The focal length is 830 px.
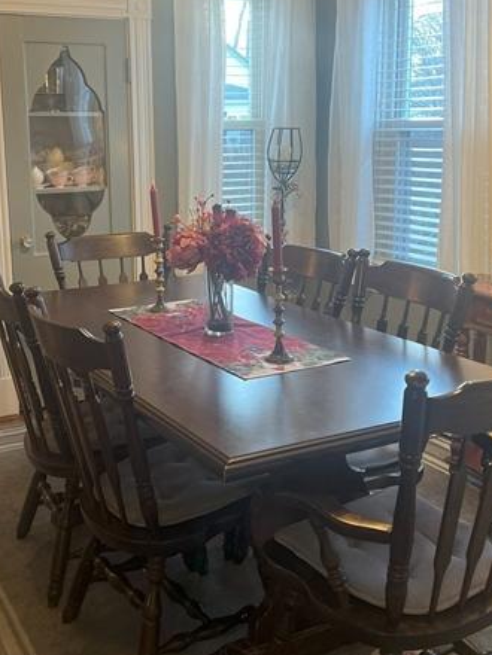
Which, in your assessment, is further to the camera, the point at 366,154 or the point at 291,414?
the point at 366,154

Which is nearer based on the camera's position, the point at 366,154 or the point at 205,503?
the point at 205,503

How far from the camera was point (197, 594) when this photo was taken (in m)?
2.69

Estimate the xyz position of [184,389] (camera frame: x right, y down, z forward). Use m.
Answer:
(-0.16, 0.16, 2.11)

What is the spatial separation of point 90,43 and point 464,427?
3293mm

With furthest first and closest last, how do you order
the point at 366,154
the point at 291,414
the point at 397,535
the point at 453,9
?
the point at 366,154
the point at 453,9
the point at 291,414
the point at 397,535

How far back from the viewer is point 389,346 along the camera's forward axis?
8.18 feet

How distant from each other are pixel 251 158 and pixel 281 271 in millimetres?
2669

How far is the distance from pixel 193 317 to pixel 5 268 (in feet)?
5.45

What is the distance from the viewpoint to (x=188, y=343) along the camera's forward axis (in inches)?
99.7

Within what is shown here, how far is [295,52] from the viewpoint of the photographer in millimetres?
4597

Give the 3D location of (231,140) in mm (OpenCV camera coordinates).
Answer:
(-81, -1058, 4666)

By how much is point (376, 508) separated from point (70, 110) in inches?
113

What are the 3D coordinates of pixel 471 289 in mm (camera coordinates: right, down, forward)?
(670, -114, 2487)

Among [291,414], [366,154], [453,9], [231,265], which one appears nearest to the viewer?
[291,414]

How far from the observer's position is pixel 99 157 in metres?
4.31

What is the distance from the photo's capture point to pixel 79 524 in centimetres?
285

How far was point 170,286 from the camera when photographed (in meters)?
3.41

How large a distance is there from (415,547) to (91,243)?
211cm

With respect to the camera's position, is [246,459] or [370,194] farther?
[370,194]

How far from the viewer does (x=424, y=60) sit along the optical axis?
406 cm

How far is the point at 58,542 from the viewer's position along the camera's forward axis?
2594 millimetres

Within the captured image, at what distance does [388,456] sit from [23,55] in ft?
8.86
